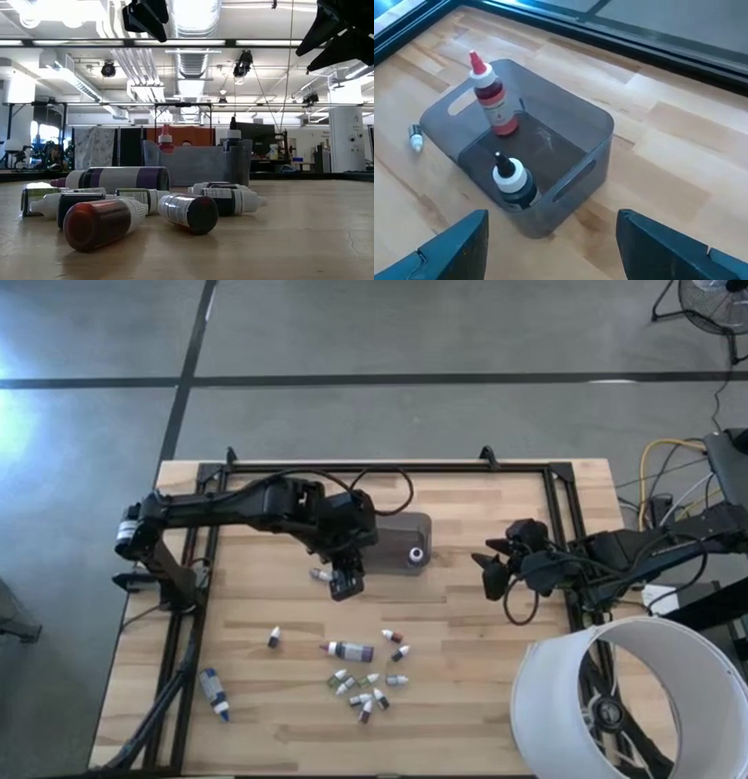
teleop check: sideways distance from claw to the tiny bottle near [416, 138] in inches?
6.9 to the left

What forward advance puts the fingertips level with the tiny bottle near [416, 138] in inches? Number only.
13.7

